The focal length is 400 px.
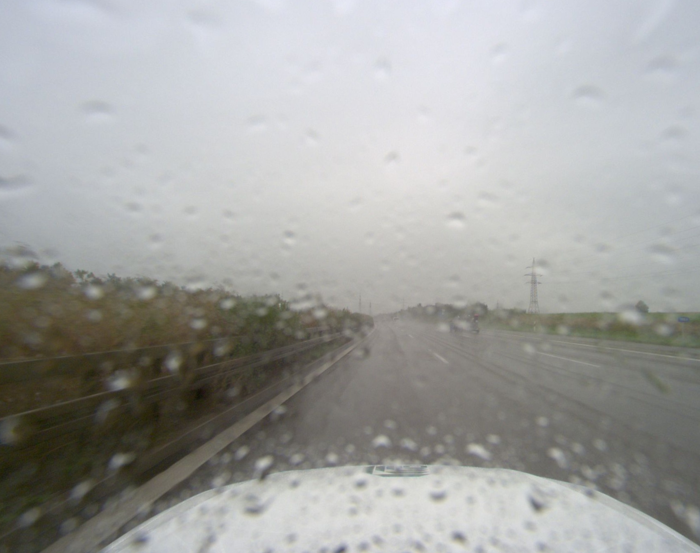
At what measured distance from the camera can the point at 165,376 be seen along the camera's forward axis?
5751mm

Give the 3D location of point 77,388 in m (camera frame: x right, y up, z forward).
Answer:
(-3.20, -1.35, 4.97)

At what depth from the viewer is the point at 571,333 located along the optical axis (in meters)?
29.2

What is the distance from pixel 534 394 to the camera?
7.30m

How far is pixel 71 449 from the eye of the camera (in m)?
4.41

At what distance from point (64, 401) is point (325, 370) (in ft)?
25.7

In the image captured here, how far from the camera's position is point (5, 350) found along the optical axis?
4457 mm

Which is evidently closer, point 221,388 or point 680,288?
point 221,388

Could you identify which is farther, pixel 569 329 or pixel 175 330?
pixel 569 329

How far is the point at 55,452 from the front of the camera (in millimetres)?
4504

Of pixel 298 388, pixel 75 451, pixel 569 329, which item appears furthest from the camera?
pixel 569 329

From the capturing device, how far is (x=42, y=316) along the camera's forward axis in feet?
15.1

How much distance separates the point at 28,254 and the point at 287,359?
291 inches

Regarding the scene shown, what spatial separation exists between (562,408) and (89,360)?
6524 millimetres

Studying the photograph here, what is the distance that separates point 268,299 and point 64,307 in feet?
17.7

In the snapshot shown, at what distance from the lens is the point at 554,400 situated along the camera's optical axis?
6.43 m

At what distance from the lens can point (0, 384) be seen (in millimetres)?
3724

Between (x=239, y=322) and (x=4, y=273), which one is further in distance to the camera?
(x=239, y=322)

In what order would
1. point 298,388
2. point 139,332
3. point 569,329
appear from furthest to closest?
1. point 569,329
2. point 298,388
3. point 139,332

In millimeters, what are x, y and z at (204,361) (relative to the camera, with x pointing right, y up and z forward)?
(-2636, -1581, 7504)

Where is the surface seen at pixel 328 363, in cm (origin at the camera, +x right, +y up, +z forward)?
(-68, -301, 1358)

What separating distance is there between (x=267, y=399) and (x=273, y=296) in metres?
3.79

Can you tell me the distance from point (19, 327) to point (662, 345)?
79.0ft
